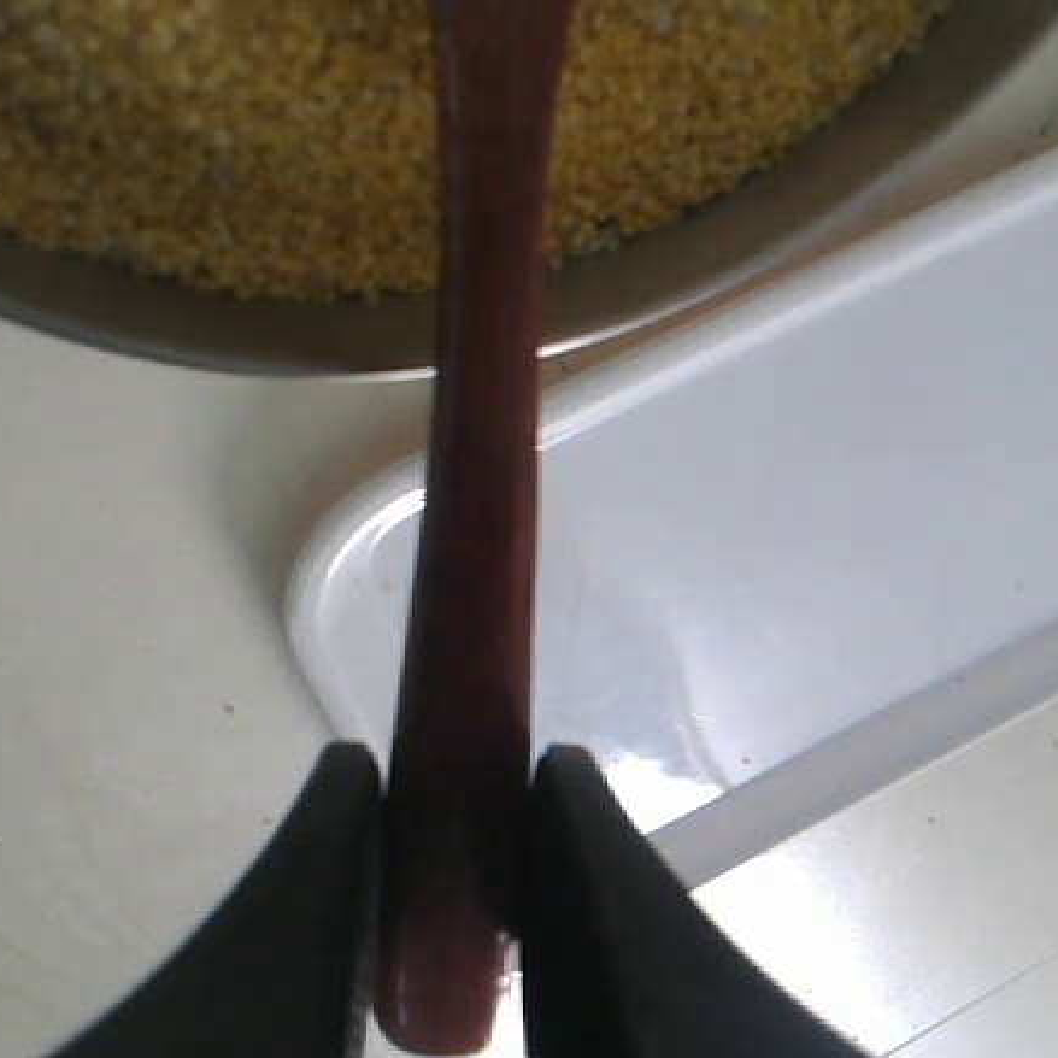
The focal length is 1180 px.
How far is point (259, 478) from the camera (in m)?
0.205
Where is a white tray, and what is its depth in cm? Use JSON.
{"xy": [859, 516], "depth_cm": 28.1}
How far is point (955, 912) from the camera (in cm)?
46.5
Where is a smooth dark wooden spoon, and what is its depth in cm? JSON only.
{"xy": [456, 794], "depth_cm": 10.8}
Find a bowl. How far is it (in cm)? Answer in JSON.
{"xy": [83, 300], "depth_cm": 10.3}
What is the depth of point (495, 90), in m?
0.104
